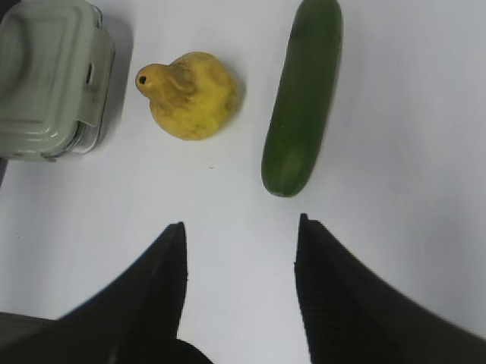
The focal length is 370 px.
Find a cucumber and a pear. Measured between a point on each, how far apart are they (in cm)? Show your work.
Cucumber: at (301, 94), depth ≈ 28.6 cm
Pear: at (194, 94), depth ≈ 28.1 cm
Offset across the image ≈ 8.2 cm
Depth offset = 28.6 − 28.1 = 0.5 cm
Straight-line distance = √(offset across the image² + depth offset²) = √(8.2² + 0.5²) = 8.2 cm
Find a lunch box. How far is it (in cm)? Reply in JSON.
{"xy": [49, 80], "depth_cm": 31.5}
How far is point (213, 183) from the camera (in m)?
0.327
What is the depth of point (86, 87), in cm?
31.4
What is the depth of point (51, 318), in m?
0.336
